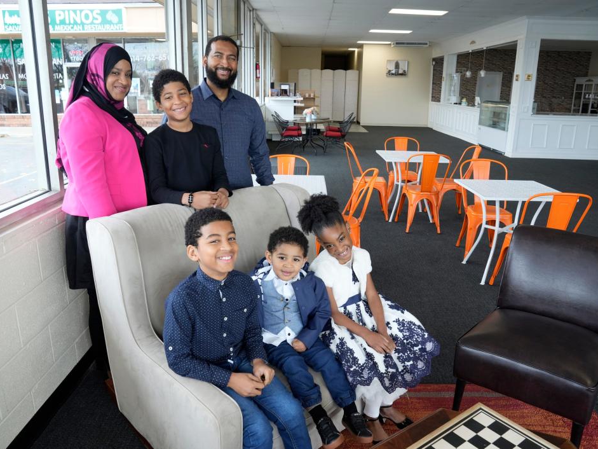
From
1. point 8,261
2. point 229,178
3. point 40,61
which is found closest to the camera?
point 8,261

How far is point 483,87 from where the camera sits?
1471 centimetres

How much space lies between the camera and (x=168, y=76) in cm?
216

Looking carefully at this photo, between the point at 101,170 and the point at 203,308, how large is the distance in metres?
0.79

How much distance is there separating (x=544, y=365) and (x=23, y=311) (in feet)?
6.99

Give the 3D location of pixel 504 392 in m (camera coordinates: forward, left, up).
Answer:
(2.01, -0.88, -0.72)

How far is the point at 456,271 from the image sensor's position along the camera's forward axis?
13.4ft

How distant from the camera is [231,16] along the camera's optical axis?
25.6 ft

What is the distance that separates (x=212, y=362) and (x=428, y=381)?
4.37 ft

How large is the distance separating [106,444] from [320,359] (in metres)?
0.98

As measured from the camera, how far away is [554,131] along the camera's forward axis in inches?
399

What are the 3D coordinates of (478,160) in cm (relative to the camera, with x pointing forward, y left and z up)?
(475, -182, 65)

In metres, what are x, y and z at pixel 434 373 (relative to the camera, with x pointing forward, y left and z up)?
(2.58, -0.74, -0.82)

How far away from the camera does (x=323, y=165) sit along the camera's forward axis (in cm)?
911

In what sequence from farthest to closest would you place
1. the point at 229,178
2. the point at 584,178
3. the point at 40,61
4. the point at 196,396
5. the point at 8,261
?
1. the point at 584,178
2. the point at 229,178
3. the point at 40,61
4. the point at 8,261
5. the point at 196,396

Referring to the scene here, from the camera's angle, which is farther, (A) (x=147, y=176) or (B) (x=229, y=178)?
(B) (x=229, y=178)

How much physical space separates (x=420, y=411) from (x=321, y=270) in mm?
859

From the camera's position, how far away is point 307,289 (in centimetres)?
195

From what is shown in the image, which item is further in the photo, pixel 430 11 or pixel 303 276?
pixel 430 11

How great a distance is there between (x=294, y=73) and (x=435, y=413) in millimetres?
17811

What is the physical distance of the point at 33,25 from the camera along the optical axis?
2079 millimetres

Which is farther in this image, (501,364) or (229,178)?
(229,178)

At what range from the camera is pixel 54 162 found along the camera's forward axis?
2.20 meters
